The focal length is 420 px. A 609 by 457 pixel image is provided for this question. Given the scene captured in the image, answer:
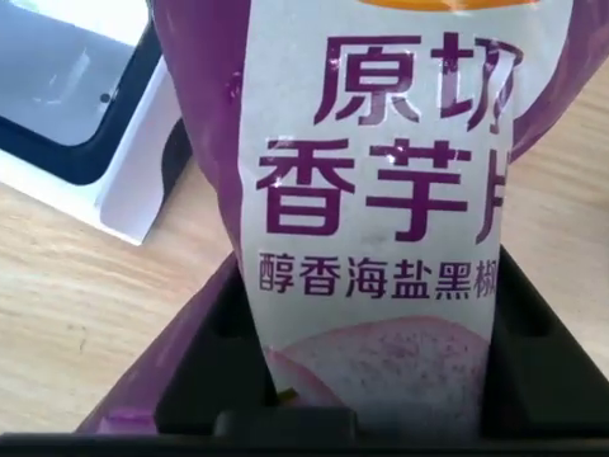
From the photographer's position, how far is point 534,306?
82 millimetres

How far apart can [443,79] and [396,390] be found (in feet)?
0.17

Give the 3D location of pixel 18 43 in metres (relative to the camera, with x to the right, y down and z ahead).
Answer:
(-0.108, -0.070, 0.165)

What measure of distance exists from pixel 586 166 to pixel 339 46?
0.721 feet

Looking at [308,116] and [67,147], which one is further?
[67,147]

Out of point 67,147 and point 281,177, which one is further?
point 67,147

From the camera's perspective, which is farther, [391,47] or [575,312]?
[575,312]

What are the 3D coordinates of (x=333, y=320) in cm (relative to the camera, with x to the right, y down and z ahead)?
(0.5, 1.6, 7.1)

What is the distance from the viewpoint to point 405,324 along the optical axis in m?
0.07

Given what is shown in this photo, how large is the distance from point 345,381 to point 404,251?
0.083 feet

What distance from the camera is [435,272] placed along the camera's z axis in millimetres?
68

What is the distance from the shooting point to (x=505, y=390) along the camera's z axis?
0.07 m

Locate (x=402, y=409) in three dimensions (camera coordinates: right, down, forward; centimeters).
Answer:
(1.7, 3.2, 7.2)

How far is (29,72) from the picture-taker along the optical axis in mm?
165

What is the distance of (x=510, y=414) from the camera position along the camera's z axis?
0.07 metres

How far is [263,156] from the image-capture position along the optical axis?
69 millimetres

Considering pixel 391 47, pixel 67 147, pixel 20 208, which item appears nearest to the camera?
pixel 391 47

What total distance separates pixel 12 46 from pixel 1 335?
0.14 metres

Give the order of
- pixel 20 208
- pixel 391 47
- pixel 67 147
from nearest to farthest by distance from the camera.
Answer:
pixel 391 47, pixel 67 147, pixel 20 208

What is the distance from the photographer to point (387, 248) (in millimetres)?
68

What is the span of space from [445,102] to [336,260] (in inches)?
1.21

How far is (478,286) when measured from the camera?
7.0 centimetres

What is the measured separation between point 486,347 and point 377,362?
0.02 m
